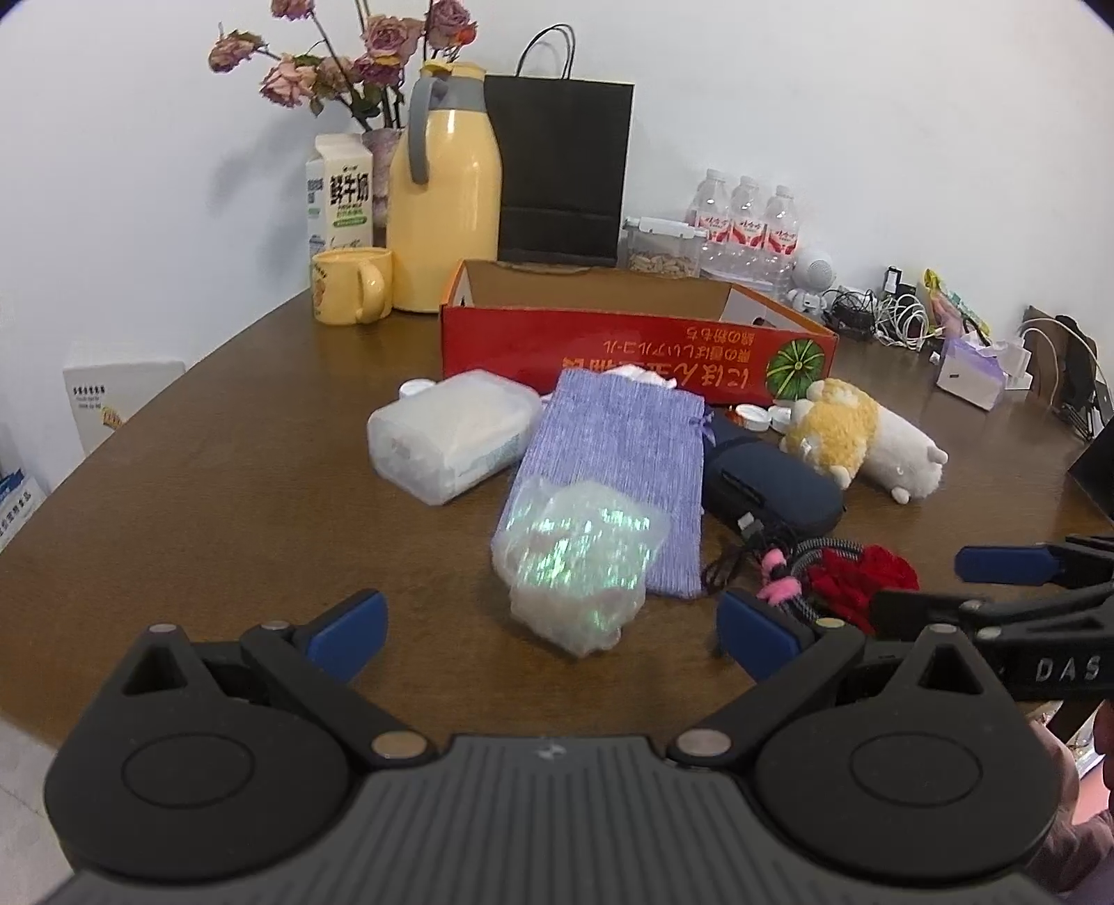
pixel of the iridescent plastic bag: (578, 557)
mug (x, y): (349, 286)
the purple cloth pouch at (620, 460) observed depth (centimeters): 28.5
milk carton position in the image: (342, 195)
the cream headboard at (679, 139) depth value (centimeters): cream headboard not found
